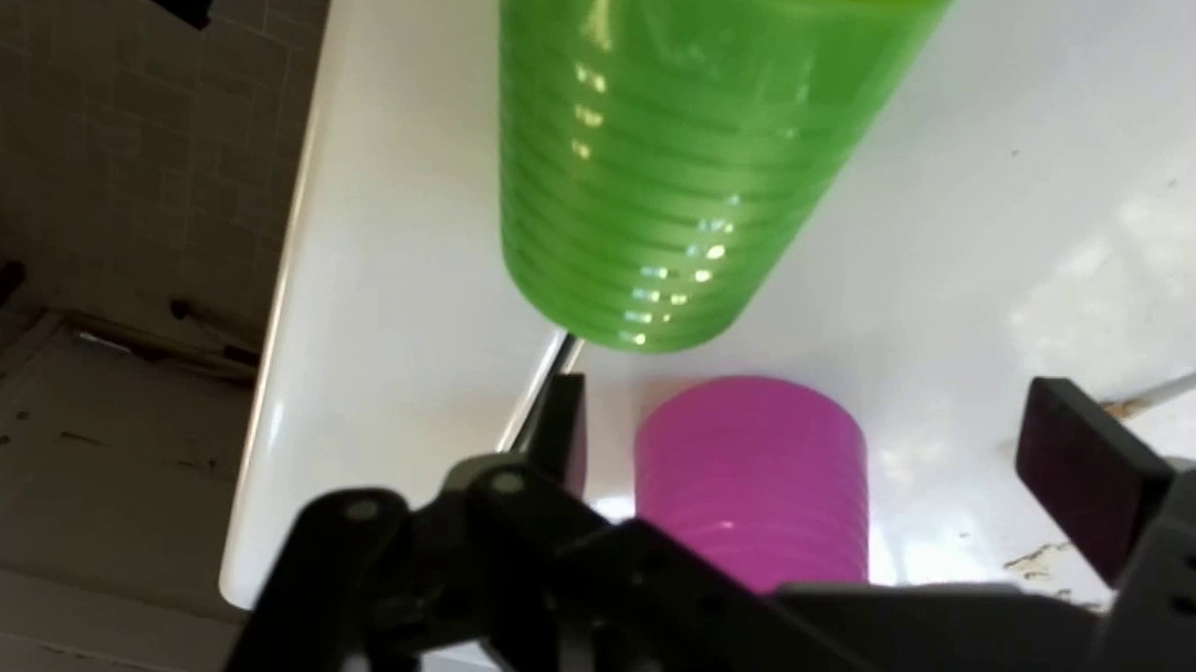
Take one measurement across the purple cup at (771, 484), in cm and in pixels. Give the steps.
True size ≈ 6.9 cm
Edge pixels: (635, 484), (867, 484)
Size in pixels = 867 - 635 = 232 px
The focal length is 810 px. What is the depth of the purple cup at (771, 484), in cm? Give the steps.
Distance from the camera = focal length · true size / size in pixels = 810 · 6.9 / 232 = 24.1 cm
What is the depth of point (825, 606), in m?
0.093
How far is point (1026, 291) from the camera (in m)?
0.223
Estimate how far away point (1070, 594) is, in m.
0.315
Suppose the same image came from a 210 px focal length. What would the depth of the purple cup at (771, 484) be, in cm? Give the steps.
Distance from the camera = focal length · true size / size in pixels = 210 · 6.9 / 232 = 6.2 cm
